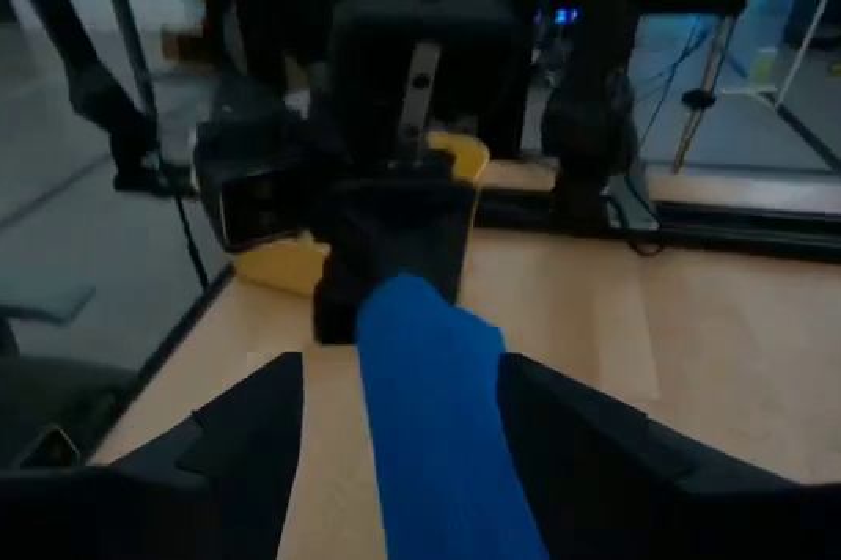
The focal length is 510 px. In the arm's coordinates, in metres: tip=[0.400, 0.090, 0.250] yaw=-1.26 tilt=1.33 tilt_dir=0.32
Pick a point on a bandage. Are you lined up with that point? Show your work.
Bandage: at (442, 417)
Where the gripper would land, going straight down: (400, 525)
Gap right in the image ≈ 0.014 m
Gap up in the image ≈ 0.024 m
Image right, in the arm's axes = (cos(yaw), sin(yaw)) = (cos(-1.26), sin(-1.26)) = (0.306, -0.952)
Image up, in the arm's axes = (-sin(yaw), cos(yaw)) = (0.952, 0.306)
Move = gap right × image right + gap up × image up = 0.014 × (0.306, -0.952) + 0.024 × (0.952, 0.306) = (0.027, -0.006) m
Target = tip + move = (0.400, 0.090) + (0.027, -0.006) = (0.427, 0.084) m
Length of the move = √(0.027² + (-0.006)²) = 0.028 m
Lined up (within 0.02 m)? 0.028 ≥ 0.02, so no
